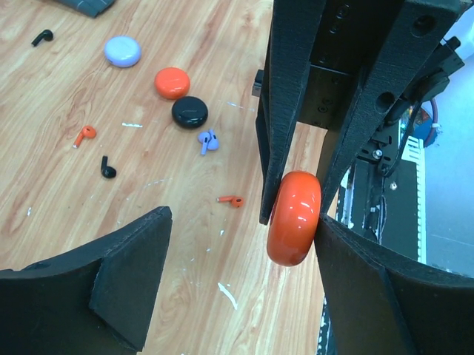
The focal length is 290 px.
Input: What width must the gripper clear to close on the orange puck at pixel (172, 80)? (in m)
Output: 0.048
